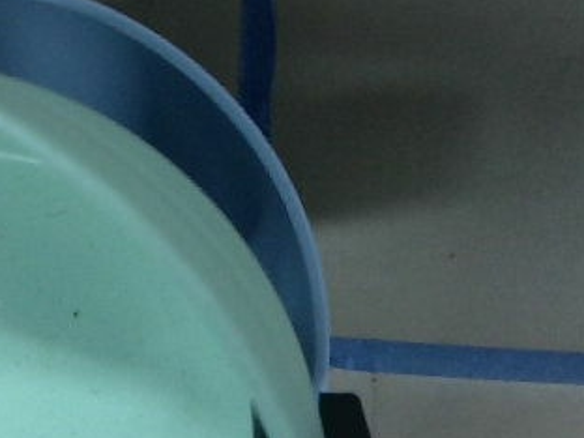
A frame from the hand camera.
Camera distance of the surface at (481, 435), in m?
Around 0.268m.
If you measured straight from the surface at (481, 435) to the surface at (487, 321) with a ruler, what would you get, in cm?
Around 3.5cm.
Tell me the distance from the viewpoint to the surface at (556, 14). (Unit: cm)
Around 24.1cm.
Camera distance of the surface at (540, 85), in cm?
Around 24.5cm.
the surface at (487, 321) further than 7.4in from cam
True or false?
True.
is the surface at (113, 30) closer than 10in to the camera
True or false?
True.
